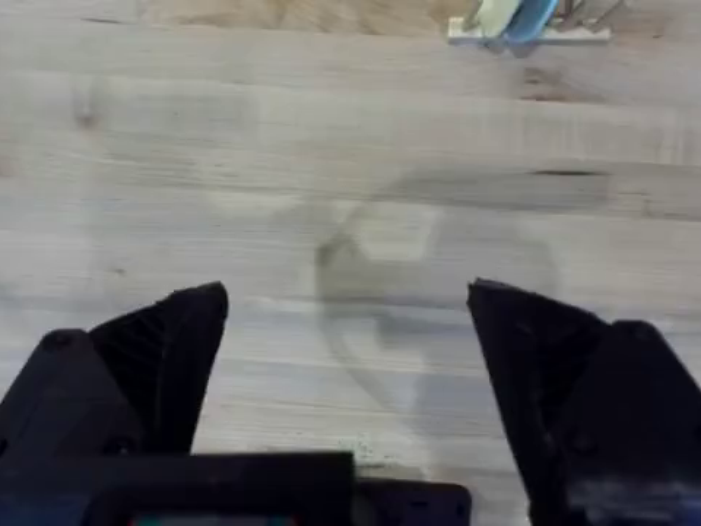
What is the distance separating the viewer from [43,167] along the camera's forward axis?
1.495 ft

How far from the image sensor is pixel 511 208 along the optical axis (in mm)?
453

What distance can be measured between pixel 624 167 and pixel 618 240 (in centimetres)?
6.1

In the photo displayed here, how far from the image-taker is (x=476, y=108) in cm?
44.5

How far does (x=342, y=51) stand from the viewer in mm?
442

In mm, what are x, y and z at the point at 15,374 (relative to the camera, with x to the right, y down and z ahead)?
(-299, 100, 474)

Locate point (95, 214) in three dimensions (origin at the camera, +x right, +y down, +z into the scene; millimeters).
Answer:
(-220, -42, 459)

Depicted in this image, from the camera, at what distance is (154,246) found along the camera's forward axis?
461 millimetres

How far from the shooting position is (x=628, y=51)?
438 millimetres

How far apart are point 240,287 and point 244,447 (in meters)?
0.145

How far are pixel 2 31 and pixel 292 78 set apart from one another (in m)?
0.250

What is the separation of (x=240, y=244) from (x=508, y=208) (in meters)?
0.231

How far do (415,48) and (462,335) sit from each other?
0.803ft

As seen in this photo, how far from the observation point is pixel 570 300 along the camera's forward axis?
46.1 cm

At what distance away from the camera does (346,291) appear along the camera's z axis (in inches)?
18.18

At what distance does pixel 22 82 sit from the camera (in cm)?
44.9

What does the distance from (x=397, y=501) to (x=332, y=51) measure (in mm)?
389

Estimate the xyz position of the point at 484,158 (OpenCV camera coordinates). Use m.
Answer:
(0.112, -0.088, 0.449)
